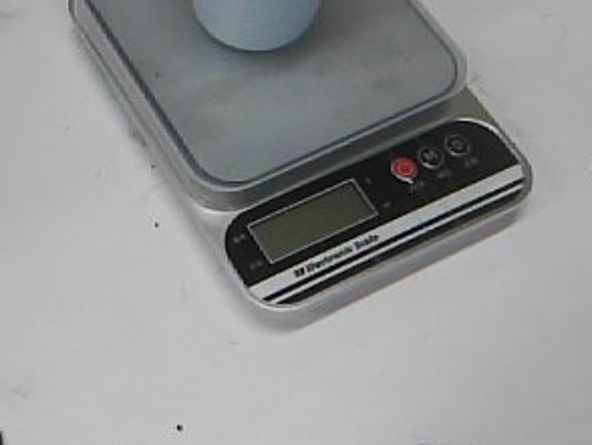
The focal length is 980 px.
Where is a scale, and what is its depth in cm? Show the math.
Location: (337, 160)
Edges: (165, 172), (425, 14)
Size in pixels = √((425 − 165)² + (172 − 14)²) = 304 px
Actual size ≈ 14.3 cm
Depth = focal length × actual size ÷ size in pixels = 980 × 14.3 ÷ 304 = 46.1 cm
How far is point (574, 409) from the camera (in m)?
0.408
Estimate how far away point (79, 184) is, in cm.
45.1
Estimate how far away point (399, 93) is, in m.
0.439
